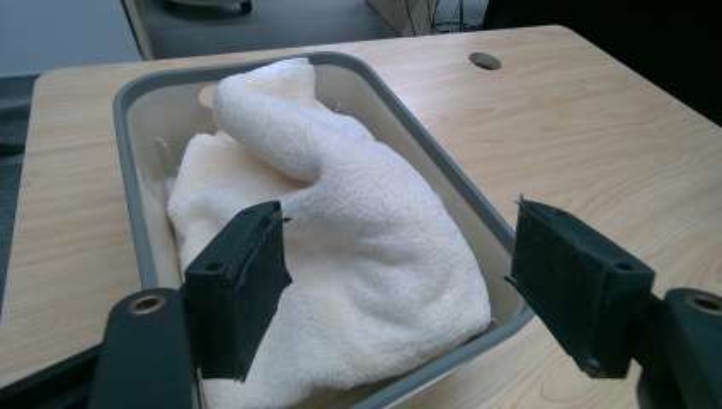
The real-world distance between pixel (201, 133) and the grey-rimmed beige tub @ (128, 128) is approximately 3 in.
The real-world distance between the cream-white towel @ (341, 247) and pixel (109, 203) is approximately 9 in.
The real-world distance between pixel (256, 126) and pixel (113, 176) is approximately 7 in.
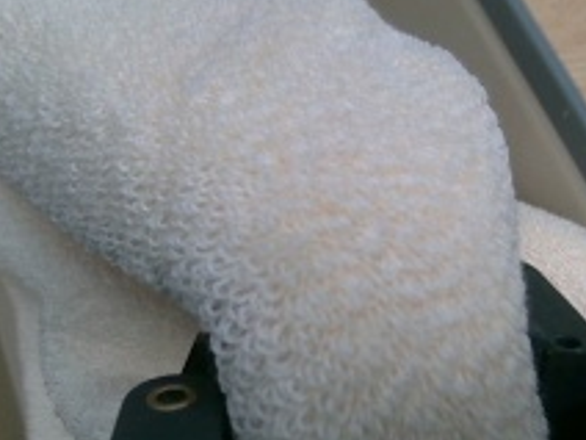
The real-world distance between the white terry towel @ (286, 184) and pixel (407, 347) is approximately 1 in.
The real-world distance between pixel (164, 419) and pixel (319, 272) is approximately 1 in.
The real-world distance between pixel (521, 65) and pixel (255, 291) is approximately 5 in.
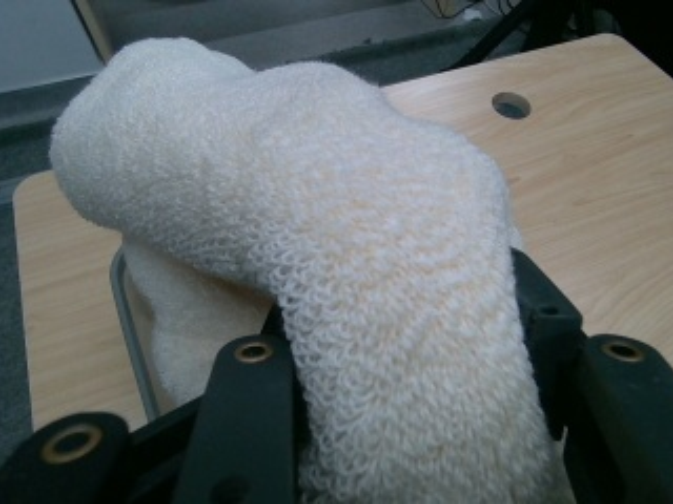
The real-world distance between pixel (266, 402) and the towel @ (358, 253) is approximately 1 in.
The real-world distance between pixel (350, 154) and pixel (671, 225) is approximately 20 in.
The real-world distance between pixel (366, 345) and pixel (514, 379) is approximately 1 in.
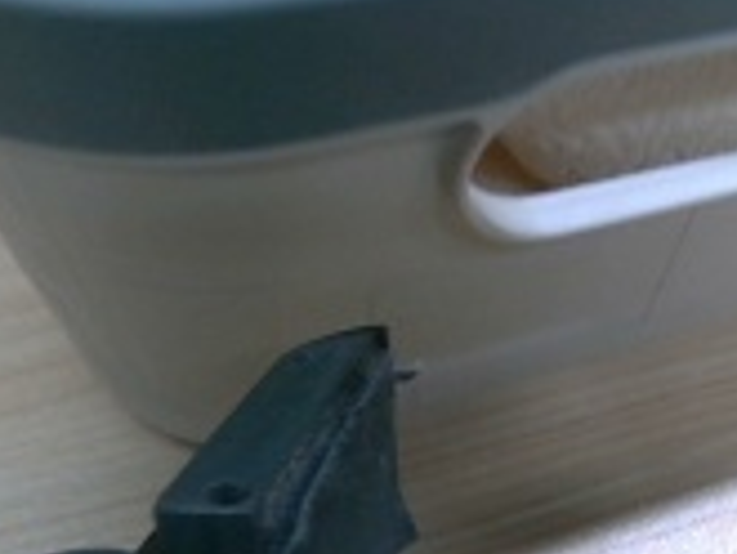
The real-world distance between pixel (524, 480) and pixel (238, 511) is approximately 4 in.
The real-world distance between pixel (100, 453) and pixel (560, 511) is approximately 3 in.
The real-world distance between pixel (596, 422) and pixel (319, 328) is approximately 3 in.
